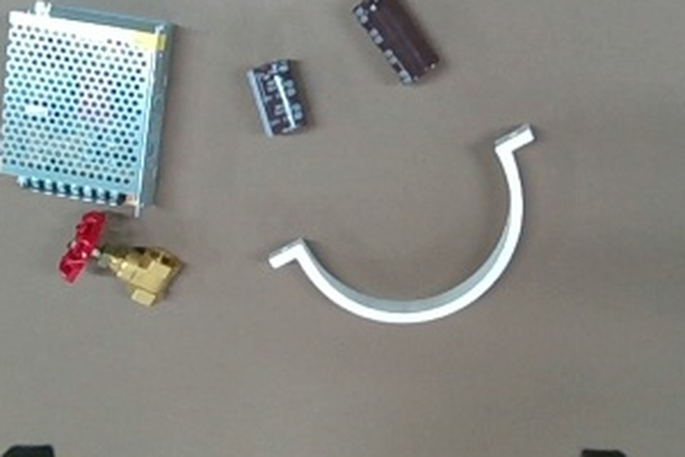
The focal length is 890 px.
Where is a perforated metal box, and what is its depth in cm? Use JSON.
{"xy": [83, 71], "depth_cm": 58.0}
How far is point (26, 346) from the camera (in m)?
0.655
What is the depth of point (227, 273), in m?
0.637
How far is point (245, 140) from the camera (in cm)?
61.8
